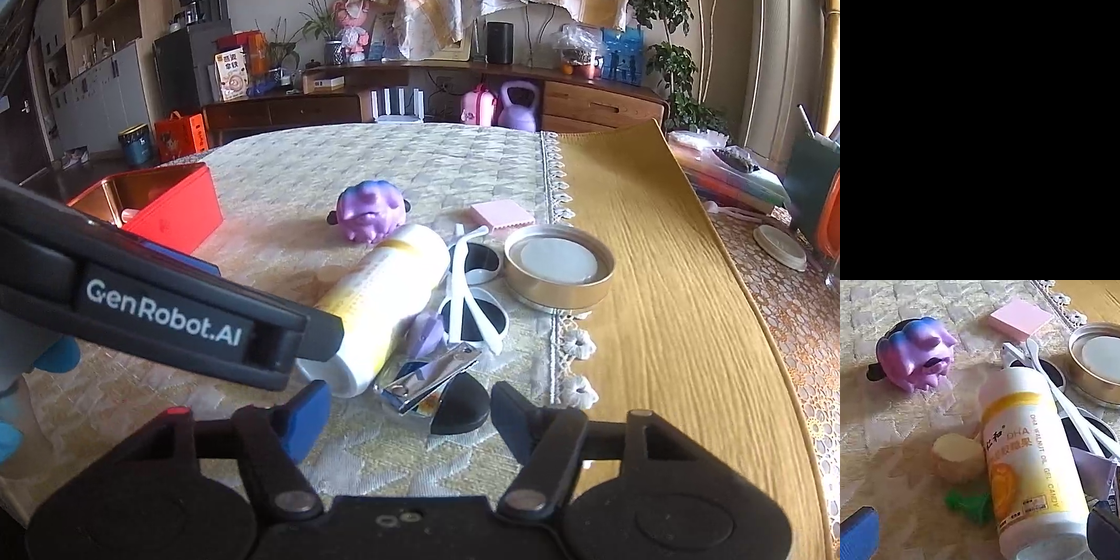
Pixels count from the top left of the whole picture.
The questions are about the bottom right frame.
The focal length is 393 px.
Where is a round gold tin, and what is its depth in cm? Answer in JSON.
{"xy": [1116, 364], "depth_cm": 27.5}
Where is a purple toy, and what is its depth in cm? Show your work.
Position in the image: (918, 359)
Edge pixels: (902, 390), (926, 317)
Apparent size = sqrt((926 - 902)^2 + (390 - 317)^2) = 77 px
Real size: about 5.1 cm
Distance = focal length * real size / apparent size = 393 * 5.1 / 77 = 26.0 cm
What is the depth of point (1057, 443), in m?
0.19
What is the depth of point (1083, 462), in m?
0.20
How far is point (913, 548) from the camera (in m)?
0.19
